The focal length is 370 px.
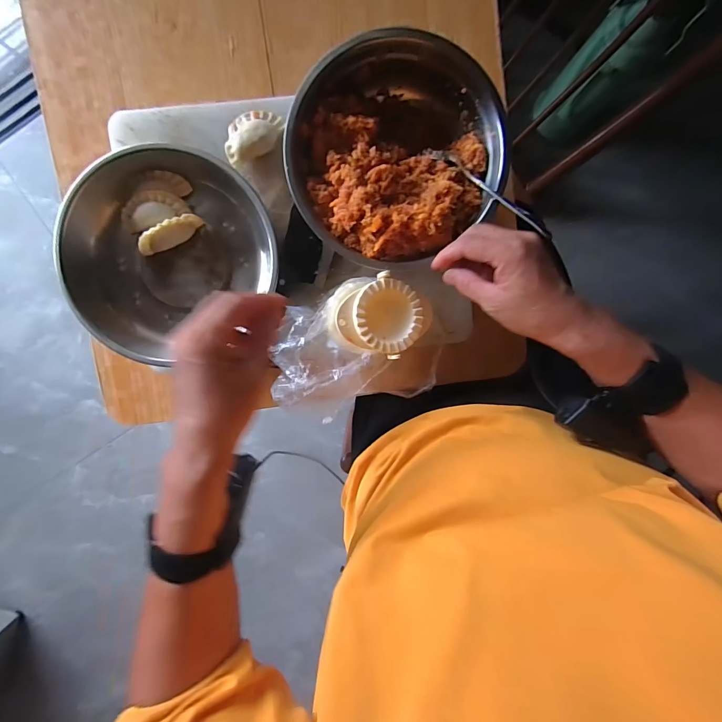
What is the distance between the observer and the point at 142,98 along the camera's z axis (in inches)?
17.34

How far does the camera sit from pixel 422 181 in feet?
1.278

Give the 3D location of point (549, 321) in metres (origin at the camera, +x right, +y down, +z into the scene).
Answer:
(0.152, -0.031, 0.293)

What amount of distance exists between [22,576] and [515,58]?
187.6 centimetres

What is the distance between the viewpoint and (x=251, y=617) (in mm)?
992

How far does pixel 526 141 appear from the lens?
2.822 feet

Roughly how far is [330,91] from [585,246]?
93.3 cm

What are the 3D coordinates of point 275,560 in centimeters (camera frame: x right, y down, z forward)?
(-24.3, 56.3, 103.2)

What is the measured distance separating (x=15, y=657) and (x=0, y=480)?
513 millimetres

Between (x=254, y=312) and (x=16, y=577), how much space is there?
1.406 m

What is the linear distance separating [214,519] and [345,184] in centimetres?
32.3

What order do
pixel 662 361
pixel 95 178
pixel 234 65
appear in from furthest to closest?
pixel 234 65 → pixel 95 178 → pixel 662 361

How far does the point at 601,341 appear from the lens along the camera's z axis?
0.942 ft

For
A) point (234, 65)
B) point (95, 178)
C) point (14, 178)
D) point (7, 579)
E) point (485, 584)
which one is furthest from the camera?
point (7, 579)

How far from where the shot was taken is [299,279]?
17.27 inches

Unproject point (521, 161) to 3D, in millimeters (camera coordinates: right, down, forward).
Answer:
(389, -486, 888)

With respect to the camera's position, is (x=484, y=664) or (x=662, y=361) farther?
(x=662, y=361)

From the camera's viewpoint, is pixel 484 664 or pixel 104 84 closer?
pixel 484 664

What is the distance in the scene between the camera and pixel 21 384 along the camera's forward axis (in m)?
1.019

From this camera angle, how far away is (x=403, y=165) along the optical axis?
389mm

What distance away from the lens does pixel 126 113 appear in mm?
415

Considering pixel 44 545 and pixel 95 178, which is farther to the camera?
pixel 44 545

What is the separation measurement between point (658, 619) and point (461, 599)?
101 mm
